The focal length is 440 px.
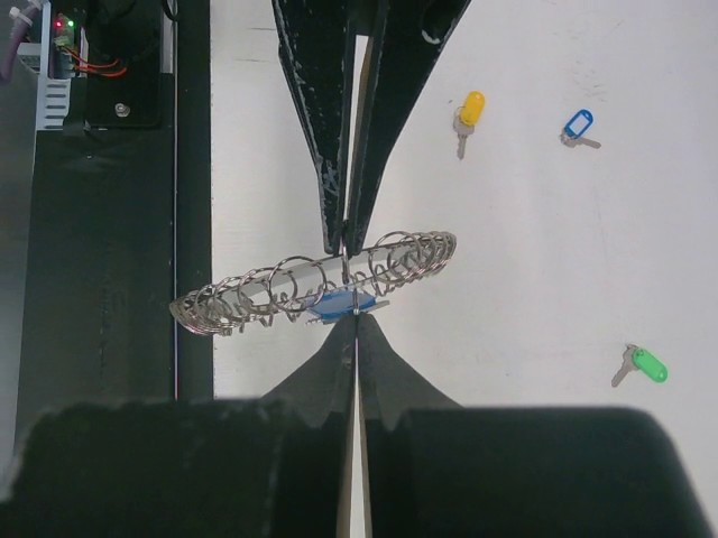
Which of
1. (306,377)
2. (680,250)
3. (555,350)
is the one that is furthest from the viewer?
(680,250)

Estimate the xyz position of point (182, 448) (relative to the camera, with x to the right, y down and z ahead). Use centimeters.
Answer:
(-1.3, 1.3, 3.1)

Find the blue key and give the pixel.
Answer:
(333, 304)

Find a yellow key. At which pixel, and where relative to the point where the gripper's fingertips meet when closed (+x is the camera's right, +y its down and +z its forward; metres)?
(471, 109), offset (0.130, -0.209, 0.354)

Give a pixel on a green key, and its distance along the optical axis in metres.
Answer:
[647,365], 0.486 metres

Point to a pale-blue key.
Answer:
[578,123]

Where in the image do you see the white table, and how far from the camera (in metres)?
(539,258), 0.494 metres

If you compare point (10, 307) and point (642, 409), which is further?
point (642, 409)

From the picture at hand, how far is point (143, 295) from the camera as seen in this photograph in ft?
1.364

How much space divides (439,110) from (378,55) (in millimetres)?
431

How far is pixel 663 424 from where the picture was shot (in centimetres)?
48.3

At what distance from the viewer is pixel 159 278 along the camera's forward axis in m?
0.422

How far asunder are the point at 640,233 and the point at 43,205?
650mm

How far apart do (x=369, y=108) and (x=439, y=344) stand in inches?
14.46

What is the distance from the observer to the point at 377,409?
7.5 cm

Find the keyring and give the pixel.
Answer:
(224, 305)

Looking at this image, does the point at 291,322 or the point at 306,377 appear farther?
the point at 291,322

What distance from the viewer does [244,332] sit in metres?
0.428

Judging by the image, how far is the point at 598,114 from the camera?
54.5 cm

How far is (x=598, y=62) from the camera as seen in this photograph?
56.0cm

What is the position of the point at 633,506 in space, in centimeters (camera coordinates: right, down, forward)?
(1.8, 1.6, 2.9)

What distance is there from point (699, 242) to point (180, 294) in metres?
0.607

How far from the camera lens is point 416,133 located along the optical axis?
0.497 metres
